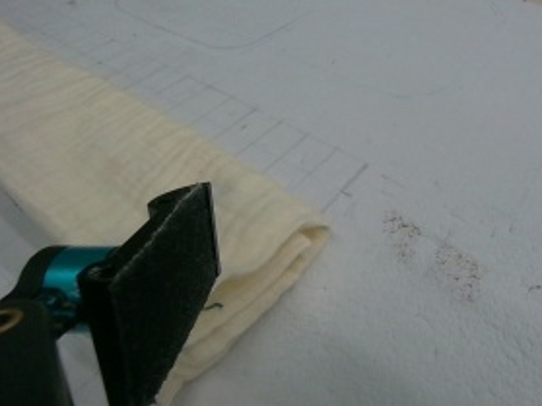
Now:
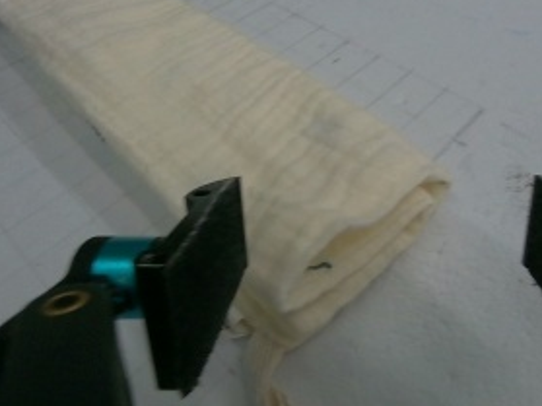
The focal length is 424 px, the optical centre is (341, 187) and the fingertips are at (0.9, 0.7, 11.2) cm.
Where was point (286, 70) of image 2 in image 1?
[190, 140]
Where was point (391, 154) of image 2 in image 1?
[273, 209]
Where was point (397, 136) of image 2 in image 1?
[282, 193]
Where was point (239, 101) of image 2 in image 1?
[149, 171]
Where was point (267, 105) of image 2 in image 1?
[172, 173]
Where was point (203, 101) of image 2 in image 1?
[116, 173]
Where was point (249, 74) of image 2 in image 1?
[158, 145]
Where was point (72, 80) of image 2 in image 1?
out of view
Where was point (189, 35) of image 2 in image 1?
[106, 112]
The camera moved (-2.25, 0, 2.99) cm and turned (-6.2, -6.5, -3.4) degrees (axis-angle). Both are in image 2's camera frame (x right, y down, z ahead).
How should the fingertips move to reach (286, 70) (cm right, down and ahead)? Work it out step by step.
In image 1: (190, 140)
Lens distortion: small
Without the rotation = (190, 140) rotated by (6.2, 6.5, 3.4) degrees = (244, 88)
Parallax in x = 244 − 286 = -42 px
Pixels from centre = 244 − 341 = -97 px
Depth = (focal length × move right − pixels from centre × move ahead) ÷ parallax = (424 × (-2.25) − (-97) × 2.99) ÷ (-42) = (-954 − (-290.03)) ÷ (-42) = -663.97 ÷ (-42) = 15.8 cm
Right of the camera = (x − centre x) × depth ÷ focal length = (286 − 341) × 15.8 ÷ 424 = -2.0 cm
Down from the camera = (y − centre y) × depth ÷ focal length = (70 − 187) × 15.8 ÷ 424 = -4.4 cm
Offset = (right, down, depth) − fingertips = (-2.0, -4.4, 15.8) − (0.9, 0.7, 11.2) = (-2.9, -5.1, 4.6) cm
Would the fingertips close on that exact spot? no
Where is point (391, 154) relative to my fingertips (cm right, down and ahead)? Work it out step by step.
In image 1: (273, 209)
Lens distortion: small
Without the rotation = (273, 209) rotated by (6.2, 6.5, 3.4) degrees = (322, 160)
Parallax in x = 322 − 391 = -69 px
Pixels from centre = 322 − 341 = -19 px
Depth = (focal length × move right − pixels from centre × move ahead) ÷ parallax = (424 × (-2.25) − (-19) × 2.99) ÷ (-69) = (-954 − (-56.81)) ÷ (-69) = -897.19 ÷ (-69) = 13.0 cm
Right of the camera = (x − centre x) × depth ÷ focal length = (391 − 341) × 13.0 ÷ 424 = 1.5 cm
Down from the camera = (y − centre y) × depth ÷ focal length = (154 − 187) × 13.0 ÷ 424 = -1.0 cm
Offset = (right, down, depth) − fingertips = (1.5, -1.0, 13.0) − (0.9, 0.7, 11.2) = (0.6, -1.7, 1.8) cm
Would the fingertips close on that exact spot? no
